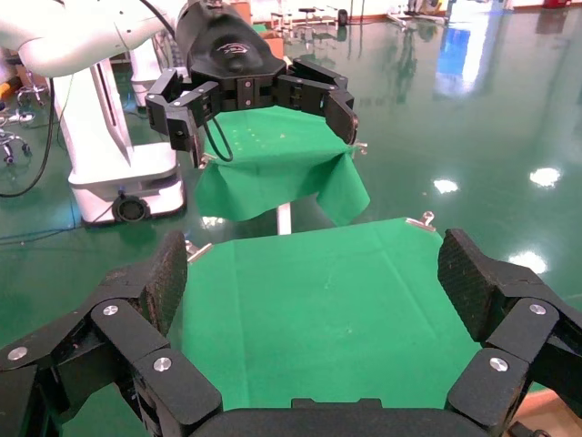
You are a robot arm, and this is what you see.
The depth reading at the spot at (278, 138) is 4.5 ft.
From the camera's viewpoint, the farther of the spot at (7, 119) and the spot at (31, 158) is the spot at (7, 119).
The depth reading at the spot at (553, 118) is 8.7 ft.
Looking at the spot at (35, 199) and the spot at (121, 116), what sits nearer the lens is the spot at (121, 116).
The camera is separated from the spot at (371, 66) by 12.0 ft.
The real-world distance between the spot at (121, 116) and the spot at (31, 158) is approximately 3.9 ft.
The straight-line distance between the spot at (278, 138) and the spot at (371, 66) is 8.7 ft.
